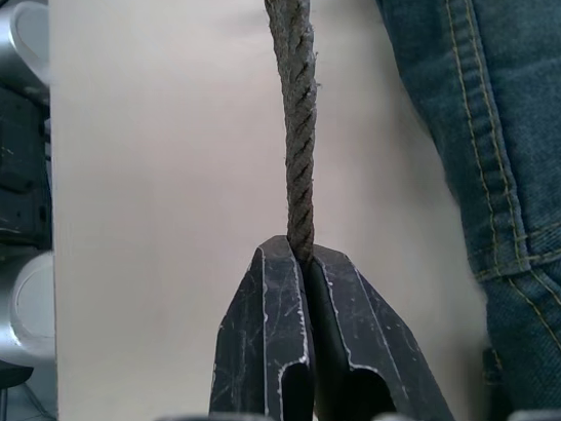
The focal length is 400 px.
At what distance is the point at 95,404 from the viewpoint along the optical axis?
16.3 cm

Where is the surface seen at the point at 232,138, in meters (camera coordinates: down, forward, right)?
(-0.033, 0.181, -0.022)

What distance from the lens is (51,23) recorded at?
20.6cm

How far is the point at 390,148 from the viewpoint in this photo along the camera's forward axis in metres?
0.173

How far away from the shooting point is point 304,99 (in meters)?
0.075

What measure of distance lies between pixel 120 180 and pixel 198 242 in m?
0.048

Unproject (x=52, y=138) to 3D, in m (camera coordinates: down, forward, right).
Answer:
(-0.035, 0.190, -0.110)

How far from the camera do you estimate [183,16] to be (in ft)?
0.649

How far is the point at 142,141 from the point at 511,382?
173 millimetres

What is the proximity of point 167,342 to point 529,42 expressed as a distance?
7.00 inches

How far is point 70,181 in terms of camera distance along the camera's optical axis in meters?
0.184

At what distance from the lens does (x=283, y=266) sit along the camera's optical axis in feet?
0.250

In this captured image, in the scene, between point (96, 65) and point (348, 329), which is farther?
point (96, 65)

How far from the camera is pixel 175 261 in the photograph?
172mm

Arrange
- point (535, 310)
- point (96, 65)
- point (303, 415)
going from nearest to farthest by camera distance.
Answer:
1. point (303, 415)
2. point (535, 310)
3. point (96, 65)

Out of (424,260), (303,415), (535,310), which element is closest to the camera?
(303,415)

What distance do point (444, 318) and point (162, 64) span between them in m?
0.168

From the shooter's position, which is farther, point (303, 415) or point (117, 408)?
point (117, 408)

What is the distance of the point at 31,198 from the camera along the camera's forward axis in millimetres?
311

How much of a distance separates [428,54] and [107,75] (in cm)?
14.8

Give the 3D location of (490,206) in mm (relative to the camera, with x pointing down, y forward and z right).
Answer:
(-1, 138, 71)

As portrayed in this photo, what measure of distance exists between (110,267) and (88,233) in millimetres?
19

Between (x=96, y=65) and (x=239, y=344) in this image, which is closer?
(x=239, y=344)
